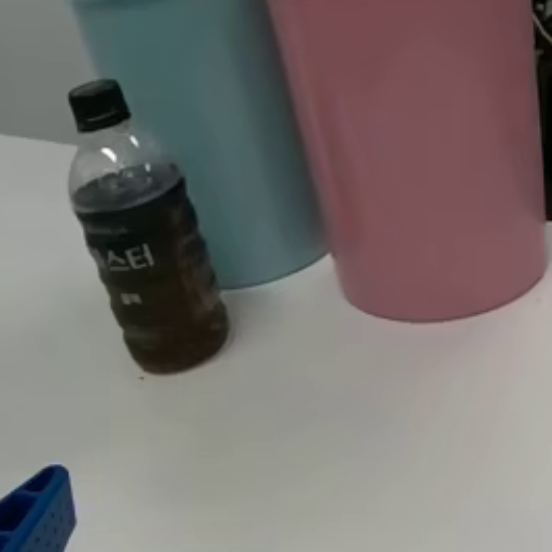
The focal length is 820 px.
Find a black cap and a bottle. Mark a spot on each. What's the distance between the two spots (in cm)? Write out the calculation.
Black cap: at (105, 103), depth ~ 45.7 cm
Bottle: at (142, 232), depth ~ 47.4 cm
Difference across the image ~ 7.4 cm
Depth difference = 47.4 - 45.7 = 1.7 cm
Distance = sqrt(difference across the image**2 + depth difference**2) = sqrt(7.4**2 + 1.7**2) = 7.6 cm
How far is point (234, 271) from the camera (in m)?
0.60
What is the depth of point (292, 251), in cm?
60.5
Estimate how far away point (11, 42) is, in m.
1.64
